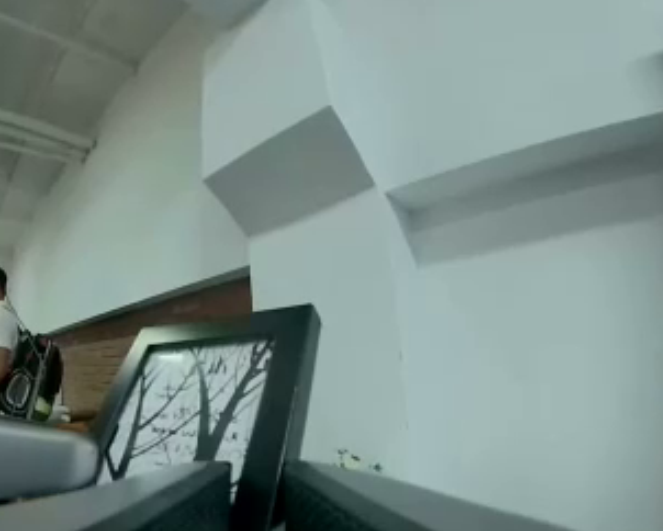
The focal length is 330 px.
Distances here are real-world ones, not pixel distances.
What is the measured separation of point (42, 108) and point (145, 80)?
114.7 cm

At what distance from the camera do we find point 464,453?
70.7cm

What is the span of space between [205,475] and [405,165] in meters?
0.76

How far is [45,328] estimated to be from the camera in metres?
2.27

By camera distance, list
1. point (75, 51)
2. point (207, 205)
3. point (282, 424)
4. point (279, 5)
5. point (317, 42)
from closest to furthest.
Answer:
point (282, 424) < point (317, 42) < point (279, 5) < point (207, 205) < point (75, 51)

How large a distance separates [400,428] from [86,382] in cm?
237.1

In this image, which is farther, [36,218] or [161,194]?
[36,218]

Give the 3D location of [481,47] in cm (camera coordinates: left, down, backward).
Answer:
(-36.2, -50.7, -70.5)

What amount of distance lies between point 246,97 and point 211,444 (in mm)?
883

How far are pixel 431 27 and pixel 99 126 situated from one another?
251.9 cm

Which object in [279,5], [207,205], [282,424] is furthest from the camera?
[207,205]

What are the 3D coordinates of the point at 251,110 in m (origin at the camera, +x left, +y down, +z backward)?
(0.189, -0.394, -0.790)

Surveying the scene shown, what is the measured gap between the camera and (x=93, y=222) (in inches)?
73.64

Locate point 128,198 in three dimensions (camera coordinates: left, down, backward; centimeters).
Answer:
(109.8, -39.7, -160.8)

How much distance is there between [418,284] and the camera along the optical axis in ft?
2.75

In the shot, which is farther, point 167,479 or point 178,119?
point 178,119

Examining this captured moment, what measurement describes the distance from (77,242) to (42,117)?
1.23 meters

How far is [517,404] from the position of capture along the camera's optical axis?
26.70 inches

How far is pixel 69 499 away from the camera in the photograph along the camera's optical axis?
5.3 centimetres

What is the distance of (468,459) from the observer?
0.70 meters

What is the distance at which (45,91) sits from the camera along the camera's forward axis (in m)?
1.84

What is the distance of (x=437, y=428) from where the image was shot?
750 mm

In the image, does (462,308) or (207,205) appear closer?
(462,308)
